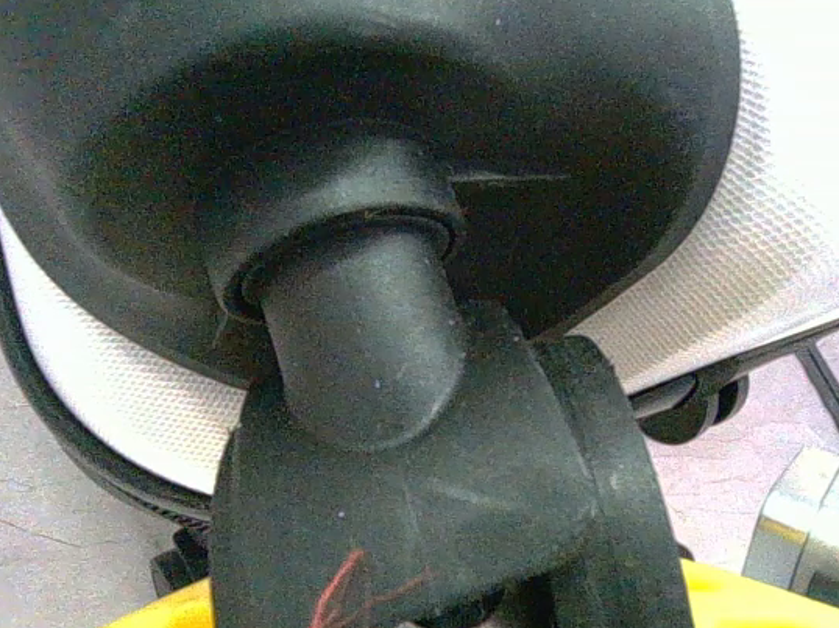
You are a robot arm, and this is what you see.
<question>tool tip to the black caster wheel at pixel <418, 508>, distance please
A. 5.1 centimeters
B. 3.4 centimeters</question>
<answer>A.</answer>
